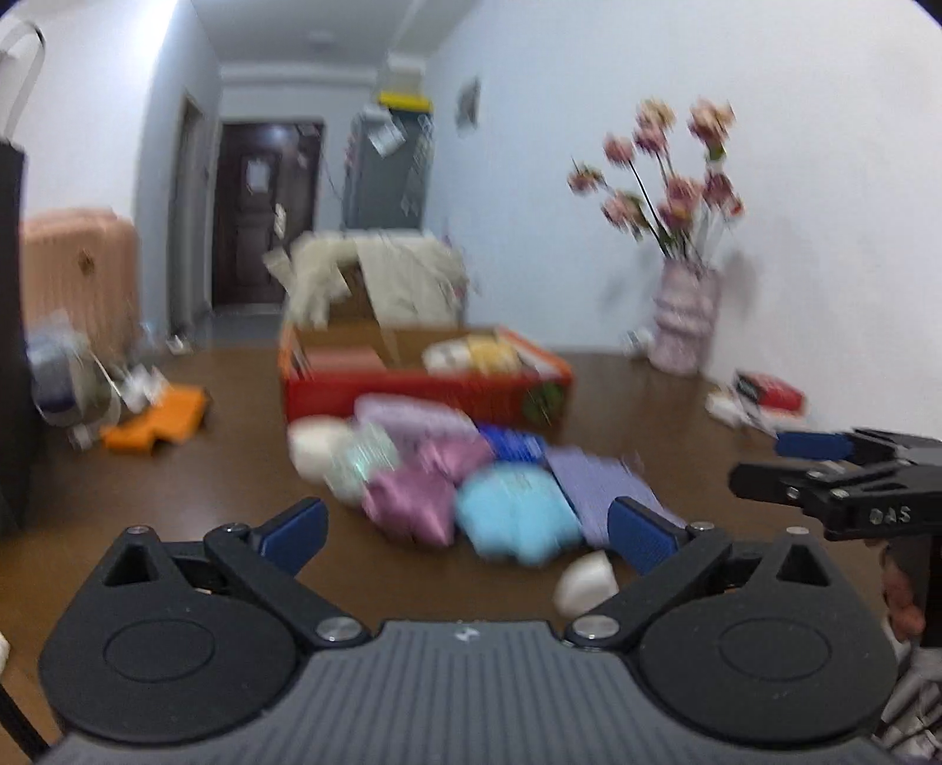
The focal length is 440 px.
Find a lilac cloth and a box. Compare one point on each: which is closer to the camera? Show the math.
Lilac cloth: pixel (410, 421), depth: about 37.3 cm
Box: pixel (531, 399), depth: about 49.9 cm
Depths: 37.3 < 49.9
Closer to the camera: lilac cloth
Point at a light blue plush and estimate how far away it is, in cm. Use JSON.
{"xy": [511, 511], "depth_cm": 30.1}
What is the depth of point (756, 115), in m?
0.63
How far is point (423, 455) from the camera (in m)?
0.34
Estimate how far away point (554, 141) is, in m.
1.39
